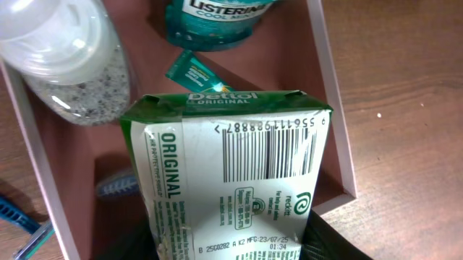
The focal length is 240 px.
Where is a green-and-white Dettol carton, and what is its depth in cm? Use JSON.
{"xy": [227, 146], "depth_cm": 5.9}
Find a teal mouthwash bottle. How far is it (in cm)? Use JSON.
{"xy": [210, 24], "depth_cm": 17.0}
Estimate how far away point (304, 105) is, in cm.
6.4
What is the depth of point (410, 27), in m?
0.308
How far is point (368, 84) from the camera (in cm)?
29.1
